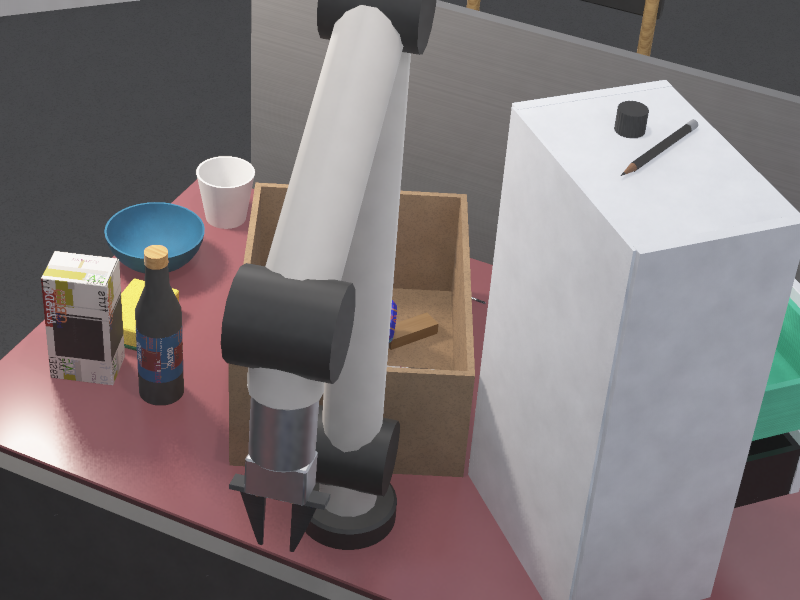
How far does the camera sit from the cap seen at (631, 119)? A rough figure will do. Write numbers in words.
one hundred sixty-five centimetres
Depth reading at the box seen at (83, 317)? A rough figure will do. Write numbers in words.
two hundred six centimetres
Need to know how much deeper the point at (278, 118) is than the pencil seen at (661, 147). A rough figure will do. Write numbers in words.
one hundred two centimetres
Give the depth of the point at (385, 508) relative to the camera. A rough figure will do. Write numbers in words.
one hundred ninety-two centimetres
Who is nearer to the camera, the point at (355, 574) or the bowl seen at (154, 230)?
the point at (355, 574)
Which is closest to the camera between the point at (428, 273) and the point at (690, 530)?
the point at (690, 530)
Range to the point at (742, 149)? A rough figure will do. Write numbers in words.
two hundred thirty-one centimetres
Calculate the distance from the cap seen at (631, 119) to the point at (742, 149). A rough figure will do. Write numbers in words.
seventy-one centimetres
